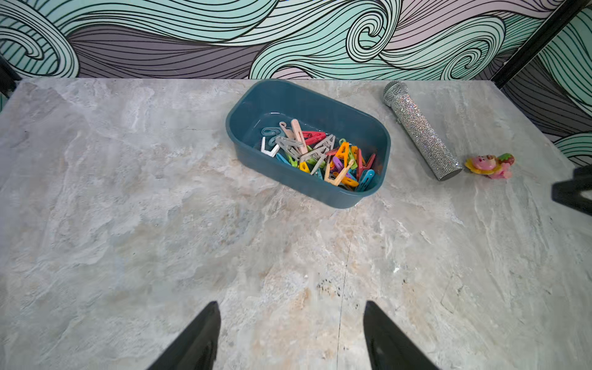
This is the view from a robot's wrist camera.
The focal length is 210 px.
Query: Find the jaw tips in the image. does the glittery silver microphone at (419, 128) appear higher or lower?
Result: higher
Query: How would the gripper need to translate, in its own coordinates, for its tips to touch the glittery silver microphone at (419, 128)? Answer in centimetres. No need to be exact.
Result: right by 25 cm / up by 0 cm / forward by 35 cm
